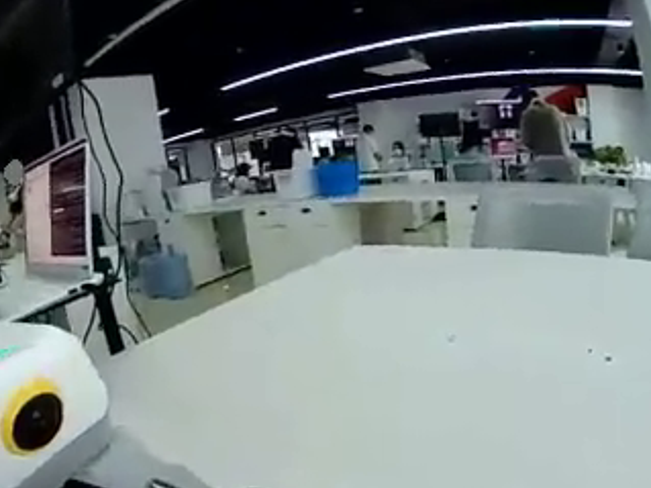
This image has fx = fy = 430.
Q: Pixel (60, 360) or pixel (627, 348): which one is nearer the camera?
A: Pixel (60, 360)
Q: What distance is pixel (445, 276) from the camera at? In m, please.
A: 0.874 m
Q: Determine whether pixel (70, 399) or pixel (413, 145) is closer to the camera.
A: Pixel (70, 399)
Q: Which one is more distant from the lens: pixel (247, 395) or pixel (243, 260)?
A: Pixel (243, 260)
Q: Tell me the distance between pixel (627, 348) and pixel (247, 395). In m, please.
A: 0.507 m
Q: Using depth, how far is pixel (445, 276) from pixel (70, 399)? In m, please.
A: 0.827 m
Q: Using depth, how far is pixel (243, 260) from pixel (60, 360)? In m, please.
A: 4.082 m
